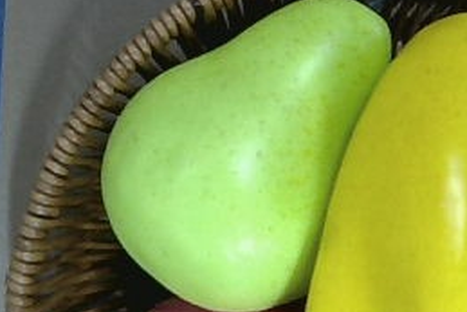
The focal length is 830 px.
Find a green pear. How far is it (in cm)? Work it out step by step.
Location: (222, 152)
Edge pixels: (178, 294), (282, 7)
Apparent span = sqrt((282 - 178)^2 + (294 - 7)^2) = 305 px
True span ≈ 8.0 cm
Depth = focal length * true span / apparent span = 830 * 8.0 / 305 = 21.8 cm
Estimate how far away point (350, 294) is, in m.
0.188
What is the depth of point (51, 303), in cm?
24.5
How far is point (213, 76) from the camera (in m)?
0.219
